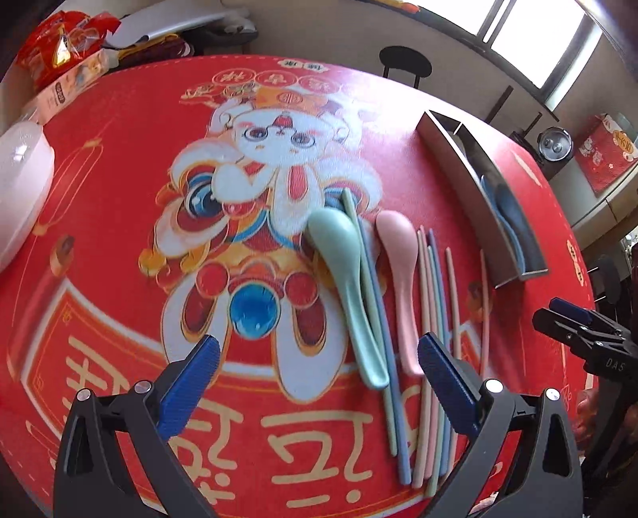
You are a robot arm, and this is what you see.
**Question:** Please report the distance between the lens and the point at (345,153).
1: 195.4cm
2: 49.8cm
3: 25.2cm
4: 98.7cm
**Answer:** 3: 25.2cm

**Question:** I'd like the distance from the camera to the point at (406,81).
1: 186.4cm
2: 46.4cm
3: 93.0cm
**Answer:** 3: 93.0cm

**Question:** Please compute the straight-line distance between the point at (345,153) and the point at (137,156).
1: 48.6cm
2: 33.9cm
3: 16.5cm
4: 23.7cm
**Answer:** 4: 23.7cm

**Question:** Seen from the camera, which is farther off, the point at (479,345) or the point at (472,174)?
1: the point at (479,345)
2: the point at (472,174)
**Answer:** 2: the point at (472,174)

**Question:** Can you tell me whether the point at (180,171) or the point at (300,87) is closer to the camera?
1: the point at (300,87)
2: the point at (180,171)
**Answer:** 2: the point at (180,171)

